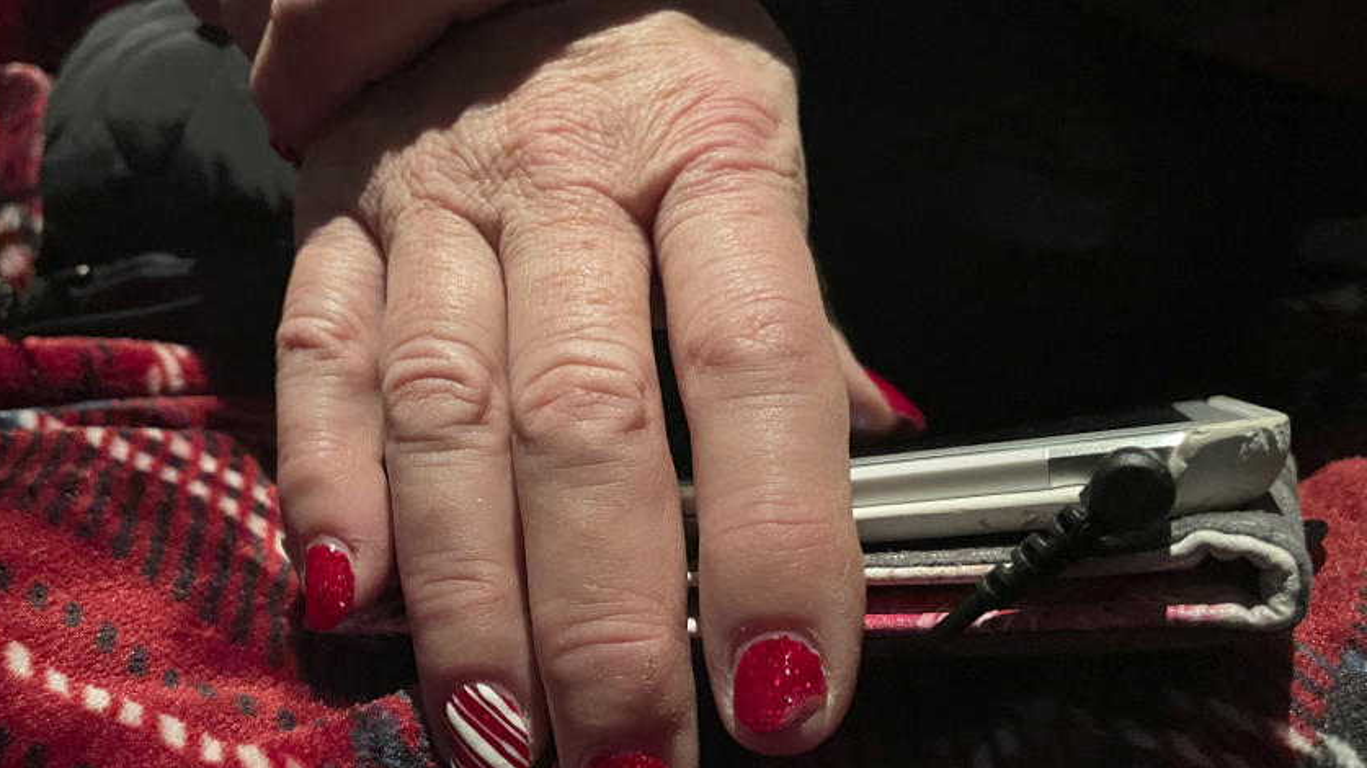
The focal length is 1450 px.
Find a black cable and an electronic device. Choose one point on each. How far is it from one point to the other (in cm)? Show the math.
Black cable: at (1075, 533), depth ~ 18.9 cm
Electronic device: at (1060, 469), depth ~ 19.8 cm
Gap across the image ~ 0.8 cm
Depth gap = 19.8 - 18.9 = 0.9 cm
Straight-line distance = sqrt(gap across the image**2 + depth gap**2) = sqrt(0.8**2 + 0.9**2) = 1.2 cm
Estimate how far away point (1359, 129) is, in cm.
24.6
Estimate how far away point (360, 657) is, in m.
0.23
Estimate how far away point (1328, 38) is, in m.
0.24
